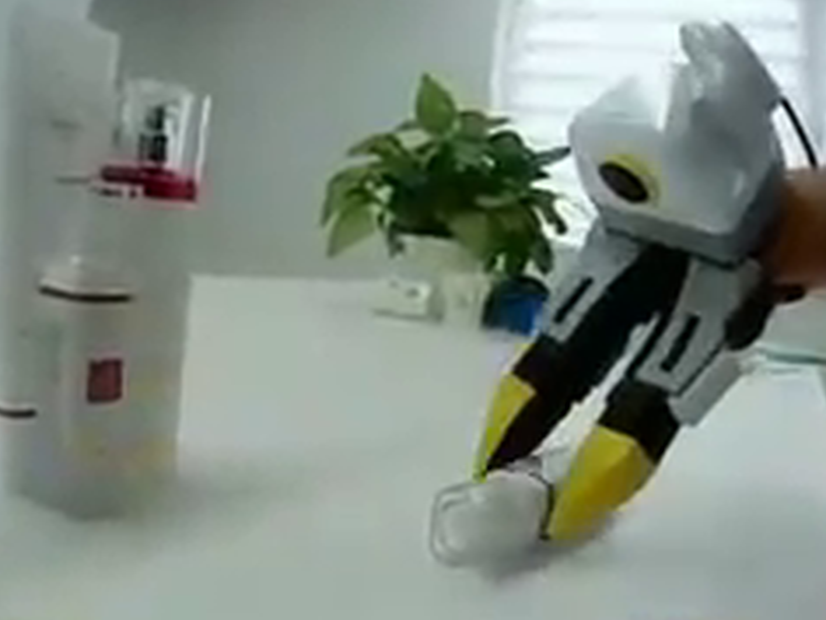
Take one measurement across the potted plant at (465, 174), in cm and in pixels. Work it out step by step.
Real size ≈ 27.7 cm
Opposite edges: (414, 268), (497, 117)
Size in pixels = √((497 − 414)² + (268 − 117)²) = 172 px
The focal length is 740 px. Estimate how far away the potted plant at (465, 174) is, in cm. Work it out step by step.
Distance from the camera = focal length × real size ÷ size in pixels = 740 × 27.7 ÷ 172 = 119.2 cm
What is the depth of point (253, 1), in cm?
316.5
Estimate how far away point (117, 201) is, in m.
0.260
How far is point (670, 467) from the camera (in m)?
0.407
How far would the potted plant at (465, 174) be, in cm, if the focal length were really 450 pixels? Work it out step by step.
Distance from the camera = focal length × real size ÷ size in pixels = 450 × 27.7 ÷ 172 = 72.5 cm
